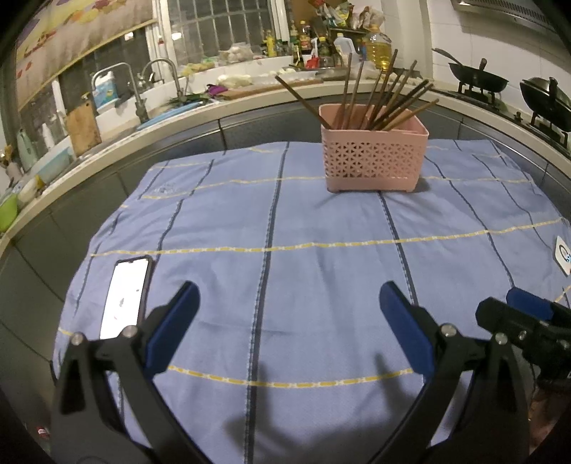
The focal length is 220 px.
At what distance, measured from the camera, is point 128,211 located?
0.360 metres

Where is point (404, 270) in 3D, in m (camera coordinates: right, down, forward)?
(0.133, 0.051, 0.225)

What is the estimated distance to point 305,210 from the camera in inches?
12.25

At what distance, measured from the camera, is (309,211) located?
310 millimetres

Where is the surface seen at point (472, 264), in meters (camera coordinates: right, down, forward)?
(0.238, 0.050, 0.209)

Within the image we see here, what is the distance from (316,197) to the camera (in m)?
0.331

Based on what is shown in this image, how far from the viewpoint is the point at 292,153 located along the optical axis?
18.16 inches

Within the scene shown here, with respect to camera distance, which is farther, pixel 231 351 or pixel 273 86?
pixel 273 86

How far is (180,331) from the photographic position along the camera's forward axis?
8.2cm

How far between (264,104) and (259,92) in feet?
0.236

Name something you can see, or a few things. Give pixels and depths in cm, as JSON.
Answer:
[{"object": "blue checked cloth", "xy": [304, 250], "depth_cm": 26.0}]

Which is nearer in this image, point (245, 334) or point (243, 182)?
point (245, 334)

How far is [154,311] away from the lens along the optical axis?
3.06 inches

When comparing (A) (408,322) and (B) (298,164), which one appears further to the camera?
(B) (298,164)

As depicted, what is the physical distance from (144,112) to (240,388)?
3.489 feet

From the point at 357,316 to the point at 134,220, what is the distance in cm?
39.5

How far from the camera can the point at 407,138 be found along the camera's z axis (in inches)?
10.34

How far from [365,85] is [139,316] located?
1008mm
